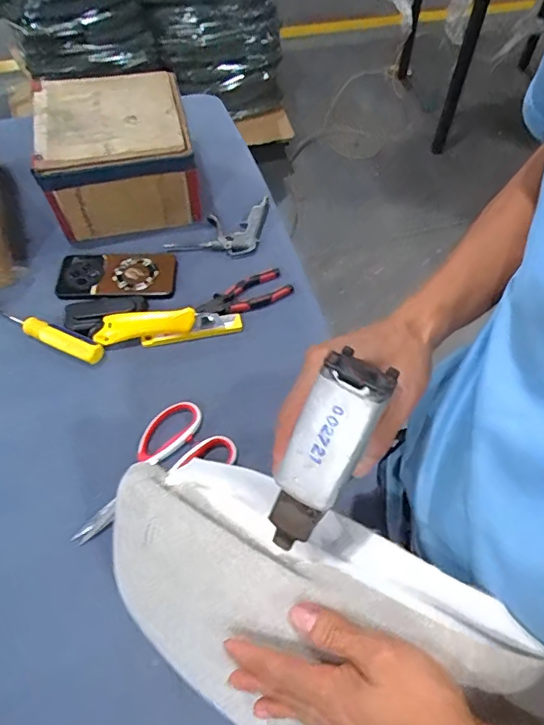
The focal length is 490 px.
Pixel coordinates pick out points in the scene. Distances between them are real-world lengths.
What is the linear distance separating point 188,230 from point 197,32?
1300 mm

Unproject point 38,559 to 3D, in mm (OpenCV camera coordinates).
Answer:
(-233, 196, 485)

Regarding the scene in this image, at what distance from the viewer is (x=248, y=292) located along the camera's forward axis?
701mm

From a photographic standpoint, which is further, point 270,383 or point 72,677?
point 270,383

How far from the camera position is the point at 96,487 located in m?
0.542

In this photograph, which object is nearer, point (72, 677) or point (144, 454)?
point (72, 677)

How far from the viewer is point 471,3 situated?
1607 mm

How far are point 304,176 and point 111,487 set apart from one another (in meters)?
1.686

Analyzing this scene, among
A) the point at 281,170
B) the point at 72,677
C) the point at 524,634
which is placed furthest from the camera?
the point at 281,170

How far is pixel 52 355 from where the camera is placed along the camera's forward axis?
2.079 feet

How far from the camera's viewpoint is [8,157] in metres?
1.010

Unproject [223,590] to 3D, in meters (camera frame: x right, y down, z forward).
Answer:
(-0.035, 0.164, 0.350)

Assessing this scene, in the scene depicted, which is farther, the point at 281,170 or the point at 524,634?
the point at 281,170

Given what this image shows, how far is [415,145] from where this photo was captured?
6.636ft

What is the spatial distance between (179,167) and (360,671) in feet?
2.121

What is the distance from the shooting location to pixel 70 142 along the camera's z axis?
687mm

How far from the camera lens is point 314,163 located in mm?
2010

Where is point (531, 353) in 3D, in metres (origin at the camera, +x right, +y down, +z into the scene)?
(0.145, -0.005, 0.271)

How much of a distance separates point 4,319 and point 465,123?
1.959 meters

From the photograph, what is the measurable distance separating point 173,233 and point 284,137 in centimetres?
149.9

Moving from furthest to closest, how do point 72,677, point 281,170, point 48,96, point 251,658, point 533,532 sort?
point 281,170
point 48,96
point 72,677
point 251,658
point 533,532

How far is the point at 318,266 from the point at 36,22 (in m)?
1.181

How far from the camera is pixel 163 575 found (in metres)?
0.384
